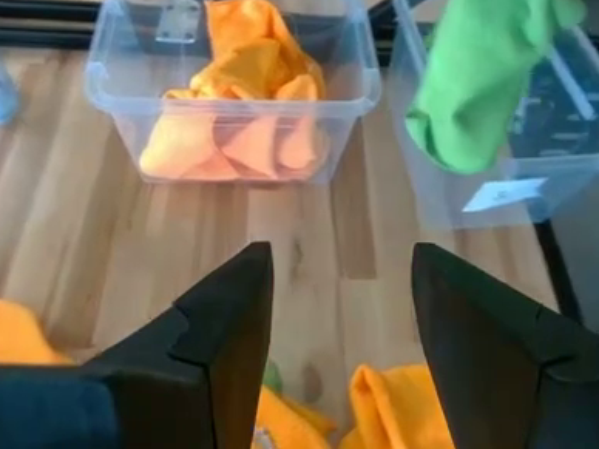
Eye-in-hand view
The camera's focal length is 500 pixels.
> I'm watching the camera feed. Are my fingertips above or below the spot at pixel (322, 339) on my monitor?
above
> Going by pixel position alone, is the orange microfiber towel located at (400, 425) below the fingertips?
yes
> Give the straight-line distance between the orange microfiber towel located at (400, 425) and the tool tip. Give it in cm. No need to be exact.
35 centimeters
